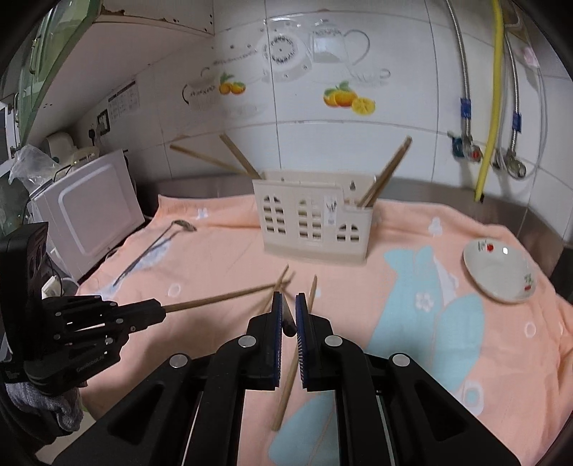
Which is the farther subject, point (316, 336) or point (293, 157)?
point (293, 157)

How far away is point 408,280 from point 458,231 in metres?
0.194

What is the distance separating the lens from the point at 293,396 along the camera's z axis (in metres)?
0.197

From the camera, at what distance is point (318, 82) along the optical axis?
335 millimetres

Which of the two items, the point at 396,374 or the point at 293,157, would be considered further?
the point at 293,157

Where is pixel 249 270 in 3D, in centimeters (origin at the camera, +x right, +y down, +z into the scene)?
(-6.2, 4.5, 37.8)

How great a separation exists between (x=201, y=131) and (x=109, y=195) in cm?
30.0

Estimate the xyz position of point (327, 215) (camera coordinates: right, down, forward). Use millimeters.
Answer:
(64, -43, 328)

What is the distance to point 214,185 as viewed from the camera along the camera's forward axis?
50.1cm

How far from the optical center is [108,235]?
45.1cm

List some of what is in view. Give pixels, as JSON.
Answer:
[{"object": "white saucer", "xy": [499, 271]}]

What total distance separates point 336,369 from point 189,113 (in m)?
0.569

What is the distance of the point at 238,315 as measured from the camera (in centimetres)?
29.8

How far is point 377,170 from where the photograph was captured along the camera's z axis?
1.328ft

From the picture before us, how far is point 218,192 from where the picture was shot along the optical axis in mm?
508

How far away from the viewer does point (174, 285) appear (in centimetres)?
35.4

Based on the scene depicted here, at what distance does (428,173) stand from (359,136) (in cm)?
16.5

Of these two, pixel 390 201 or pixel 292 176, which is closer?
pixel 292 176
